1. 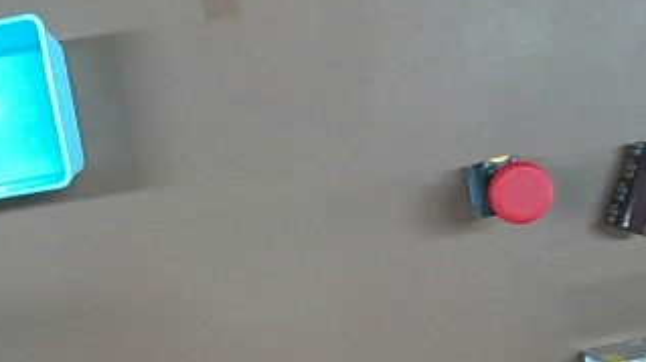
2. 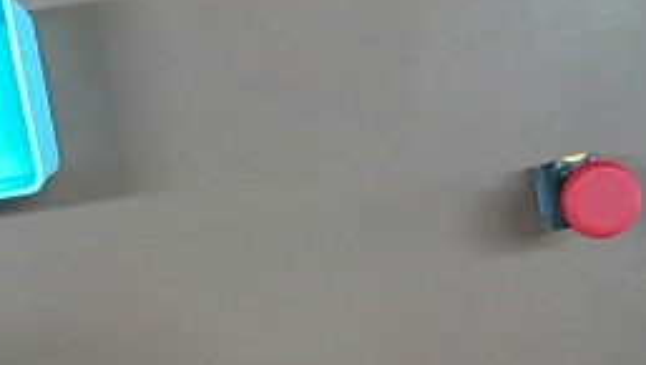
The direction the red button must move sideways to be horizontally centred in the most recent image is left.
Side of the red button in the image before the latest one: right.
